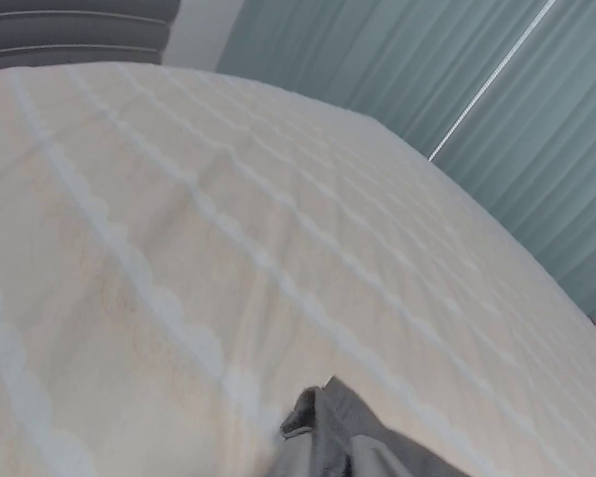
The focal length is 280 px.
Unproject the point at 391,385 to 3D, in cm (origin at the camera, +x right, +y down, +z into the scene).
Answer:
(5.9, 9.2, 15.6)

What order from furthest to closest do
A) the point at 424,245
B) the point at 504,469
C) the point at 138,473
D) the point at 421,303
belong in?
the point at 424,245
the point at 421,303
the point at 504,469
the point at 138,473

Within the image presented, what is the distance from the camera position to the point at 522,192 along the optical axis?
1196 mm

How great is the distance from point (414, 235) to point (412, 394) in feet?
0.81

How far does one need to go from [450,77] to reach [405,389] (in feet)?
5.23

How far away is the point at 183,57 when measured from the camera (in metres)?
1.73

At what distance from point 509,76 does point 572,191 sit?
65.4 cm

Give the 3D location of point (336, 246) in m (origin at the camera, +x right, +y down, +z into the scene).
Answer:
(0.034, 0.007, 0.251)

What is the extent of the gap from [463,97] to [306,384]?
160.0cm

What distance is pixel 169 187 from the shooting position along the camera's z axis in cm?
20.9

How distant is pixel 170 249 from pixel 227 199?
0.255ft

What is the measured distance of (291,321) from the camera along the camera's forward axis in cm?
16.4

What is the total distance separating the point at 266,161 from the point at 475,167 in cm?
139.2

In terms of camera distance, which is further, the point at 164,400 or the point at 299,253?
the point at 299,253

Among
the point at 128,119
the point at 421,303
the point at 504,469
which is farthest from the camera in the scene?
the point at 128,119

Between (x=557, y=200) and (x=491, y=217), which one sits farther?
(x=557, y=200)

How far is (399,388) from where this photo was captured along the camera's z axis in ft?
0.51

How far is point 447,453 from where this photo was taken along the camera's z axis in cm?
12.9

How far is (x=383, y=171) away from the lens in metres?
0.54

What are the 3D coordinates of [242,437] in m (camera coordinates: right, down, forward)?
(-0.026, 0.083, 0.102)

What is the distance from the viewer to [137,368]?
106mm

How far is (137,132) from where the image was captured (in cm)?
25.3
